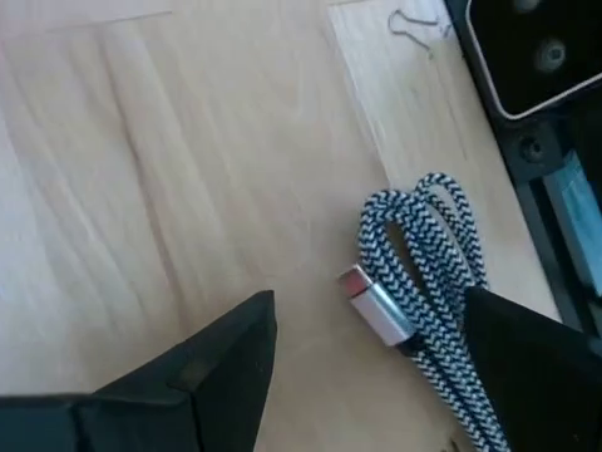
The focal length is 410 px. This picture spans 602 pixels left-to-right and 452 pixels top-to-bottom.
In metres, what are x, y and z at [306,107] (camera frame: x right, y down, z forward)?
(0.002, -0.034, 0.119)

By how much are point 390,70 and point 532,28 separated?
0.134 ft

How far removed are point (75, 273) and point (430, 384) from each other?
0.098 m

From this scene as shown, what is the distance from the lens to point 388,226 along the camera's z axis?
4.54 inches

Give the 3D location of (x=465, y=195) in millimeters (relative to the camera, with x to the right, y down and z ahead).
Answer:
(52, -10, 125)

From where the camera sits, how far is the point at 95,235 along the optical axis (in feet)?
0.336

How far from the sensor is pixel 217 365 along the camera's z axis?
6.8cm

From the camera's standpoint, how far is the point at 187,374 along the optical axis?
0.064 meters

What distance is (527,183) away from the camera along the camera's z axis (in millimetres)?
130

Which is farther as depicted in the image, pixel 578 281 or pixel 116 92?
pixel 578 281

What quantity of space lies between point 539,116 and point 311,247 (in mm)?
77

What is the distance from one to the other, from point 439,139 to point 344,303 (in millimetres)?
60

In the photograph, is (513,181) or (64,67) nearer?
(64,67)

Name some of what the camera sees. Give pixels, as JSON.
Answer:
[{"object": "braided cable", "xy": [419, 271]}]

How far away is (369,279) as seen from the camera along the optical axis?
10.7cm

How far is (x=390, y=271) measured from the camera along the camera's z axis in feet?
0.353

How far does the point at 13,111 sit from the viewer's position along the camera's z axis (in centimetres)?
10.3
